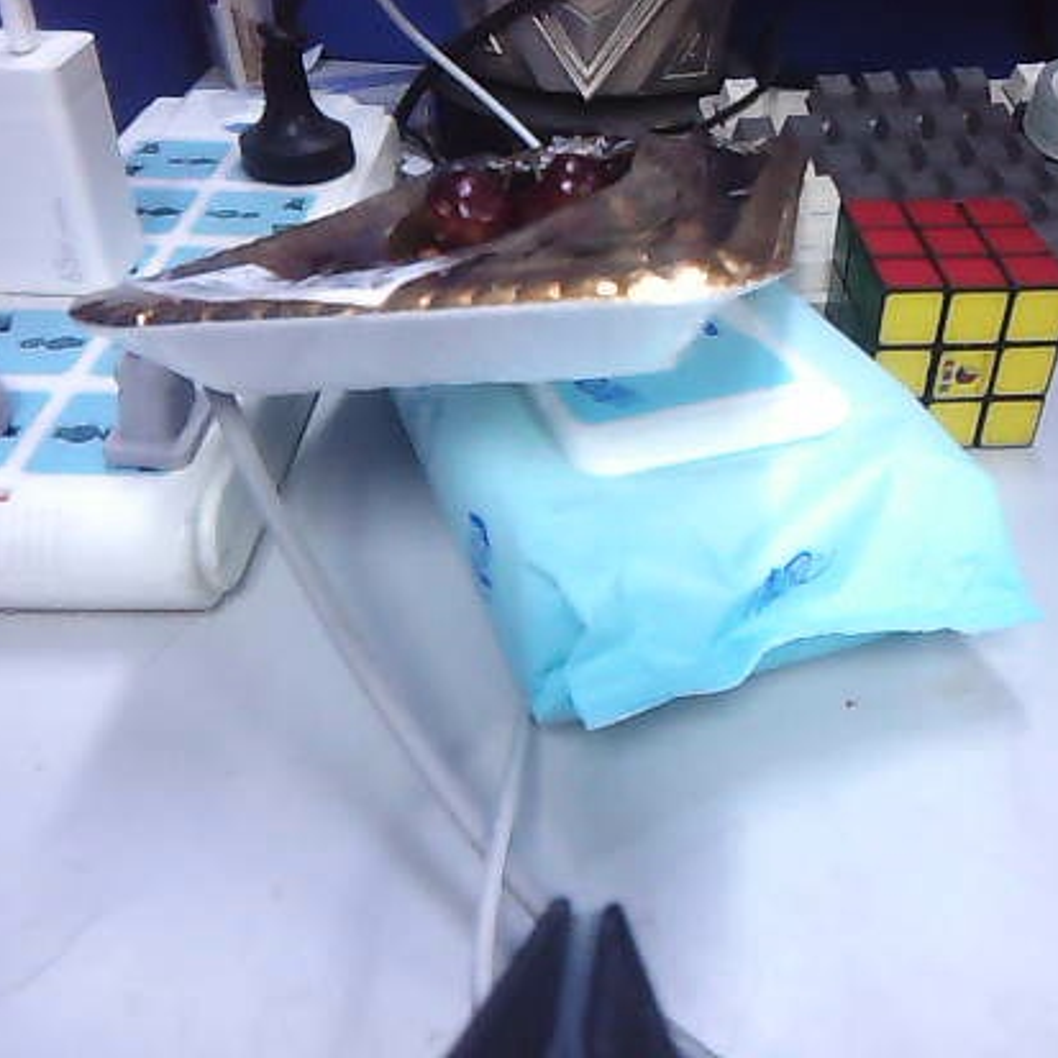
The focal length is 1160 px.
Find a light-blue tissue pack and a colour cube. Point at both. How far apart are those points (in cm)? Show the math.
Light-blue tissue pack: at (639, 590), depth ≈ 24.5 cm
Colour cube: at (951, 290), depth ≈ 31.7 cm
Difference across the image ≈ 10.9 cm
Depth difference = 31.7 - 24.5 = 7.2 cm
Distance = sqrt(difference across the image^2 + depth difference^2) = sqrt(10.9^2 + 7.2^2) = 13.1 cm
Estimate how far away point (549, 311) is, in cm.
21.2
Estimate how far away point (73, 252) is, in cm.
34.9
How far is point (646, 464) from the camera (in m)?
0.27
